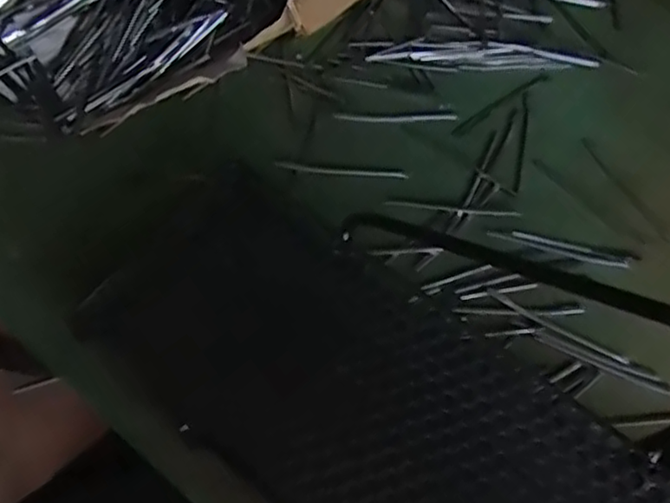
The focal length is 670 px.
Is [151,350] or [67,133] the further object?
[67,133]

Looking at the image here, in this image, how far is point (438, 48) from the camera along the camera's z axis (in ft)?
1.900

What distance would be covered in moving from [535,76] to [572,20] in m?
0.083

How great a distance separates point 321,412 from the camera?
1.510 feet

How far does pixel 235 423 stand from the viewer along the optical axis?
465 millimetres

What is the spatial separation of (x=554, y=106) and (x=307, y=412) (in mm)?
318

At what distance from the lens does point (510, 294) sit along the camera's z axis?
1.577ft

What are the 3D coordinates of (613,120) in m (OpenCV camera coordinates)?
(0.229, -0.108, 0.554)

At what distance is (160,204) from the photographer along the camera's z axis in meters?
0.526

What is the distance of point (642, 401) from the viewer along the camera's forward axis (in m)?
0.442

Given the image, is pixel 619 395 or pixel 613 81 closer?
pixel 619 395

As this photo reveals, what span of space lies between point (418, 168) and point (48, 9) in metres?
0.351

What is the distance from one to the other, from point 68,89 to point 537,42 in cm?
40.1

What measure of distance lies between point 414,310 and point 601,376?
13.3cm

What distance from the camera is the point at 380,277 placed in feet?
1.592

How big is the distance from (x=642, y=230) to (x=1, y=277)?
0.500 meters

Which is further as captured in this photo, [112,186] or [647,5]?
[647,5]

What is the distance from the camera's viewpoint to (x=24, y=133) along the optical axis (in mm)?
536

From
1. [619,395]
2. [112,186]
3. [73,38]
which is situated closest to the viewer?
[619,395]

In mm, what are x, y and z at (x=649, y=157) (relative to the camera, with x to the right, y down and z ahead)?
(256, -76, 546)

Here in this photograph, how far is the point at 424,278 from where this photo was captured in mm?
488

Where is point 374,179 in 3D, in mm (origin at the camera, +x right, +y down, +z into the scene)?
(30, -56, 524)

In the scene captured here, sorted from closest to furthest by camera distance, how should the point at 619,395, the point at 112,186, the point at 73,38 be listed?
the point at 619,395 < the point at 112,186 < the point at 73,38
